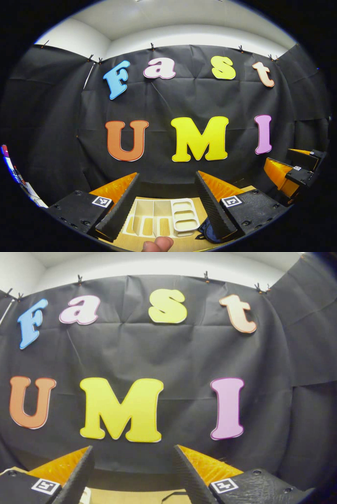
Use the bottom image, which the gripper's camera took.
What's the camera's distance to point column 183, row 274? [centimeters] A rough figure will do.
Point column 183, row 274 sits about 86 cm away.
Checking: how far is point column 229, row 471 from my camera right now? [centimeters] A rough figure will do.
Approximately 9 cm.
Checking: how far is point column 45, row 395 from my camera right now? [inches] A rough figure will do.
Close to 23 in.
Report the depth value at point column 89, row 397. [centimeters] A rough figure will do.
The camera is 62 cm from point column 89, row 397.
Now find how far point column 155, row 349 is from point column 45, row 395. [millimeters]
About 573 mm, straight-line.
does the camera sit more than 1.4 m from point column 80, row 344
no
